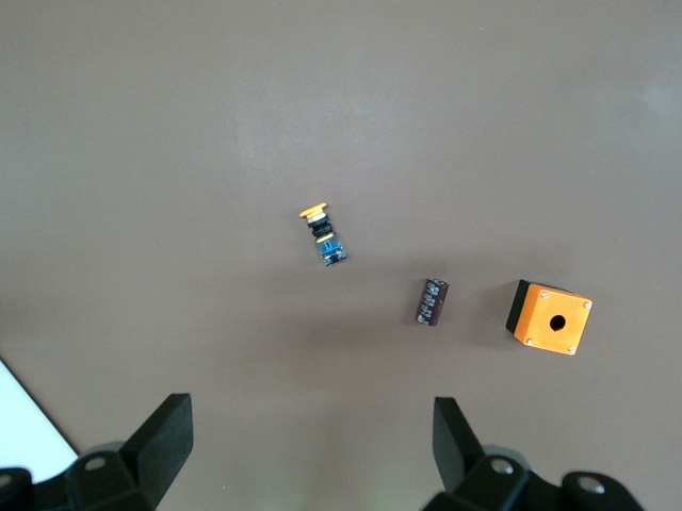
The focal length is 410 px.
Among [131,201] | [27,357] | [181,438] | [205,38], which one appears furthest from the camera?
[27,357]

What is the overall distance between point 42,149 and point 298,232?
0.365 m

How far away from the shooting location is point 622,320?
0.595m

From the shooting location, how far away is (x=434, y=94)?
0.541 m

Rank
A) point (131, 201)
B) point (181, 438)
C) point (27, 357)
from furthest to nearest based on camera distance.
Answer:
point (27, 357)
point (131, 201)
point (181, 438)

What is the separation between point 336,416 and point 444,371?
0.177m

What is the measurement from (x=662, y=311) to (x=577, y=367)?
14.5 cm

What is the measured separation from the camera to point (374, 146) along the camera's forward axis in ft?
1.812

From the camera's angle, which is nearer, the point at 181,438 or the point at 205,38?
the point at 181,438

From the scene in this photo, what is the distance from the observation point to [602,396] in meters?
0.615

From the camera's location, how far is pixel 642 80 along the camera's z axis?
1.765 feet

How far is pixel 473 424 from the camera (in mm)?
623

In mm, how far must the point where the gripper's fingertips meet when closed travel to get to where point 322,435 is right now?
510

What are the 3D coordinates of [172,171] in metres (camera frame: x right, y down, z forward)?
(-0.233, -0.116, 0.558)

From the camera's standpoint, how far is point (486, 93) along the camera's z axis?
1.772 feet

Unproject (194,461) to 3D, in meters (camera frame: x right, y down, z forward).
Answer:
(-0.231, 0.317, 0.634)

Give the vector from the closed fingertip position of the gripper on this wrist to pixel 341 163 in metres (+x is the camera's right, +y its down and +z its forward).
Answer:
(0.008, -0.186, 0.393)

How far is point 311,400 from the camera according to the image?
61.7 cm

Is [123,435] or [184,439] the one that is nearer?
[184,439]

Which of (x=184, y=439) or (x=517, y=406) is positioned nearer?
(x=184, y=439)

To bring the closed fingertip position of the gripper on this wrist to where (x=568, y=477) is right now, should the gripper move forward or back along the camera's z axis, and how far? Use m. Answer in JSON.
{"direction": "back", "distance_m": 0.064}

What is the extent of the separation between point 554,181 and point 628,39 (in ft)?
0.649

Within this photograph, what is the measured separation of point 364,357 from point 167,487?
0.489m

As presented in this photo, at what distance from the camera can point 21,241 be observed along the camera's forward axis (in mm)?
574

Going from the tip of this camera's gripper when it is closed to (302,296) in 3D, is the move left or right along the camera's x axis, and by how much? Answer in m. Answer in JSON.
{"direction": "left", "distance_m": 0.048}

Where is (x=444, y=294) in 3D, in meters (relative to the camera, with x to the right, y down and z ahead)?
(0.139, 0.051, 0.565)

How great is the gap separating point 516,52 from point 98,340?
0.704 meters
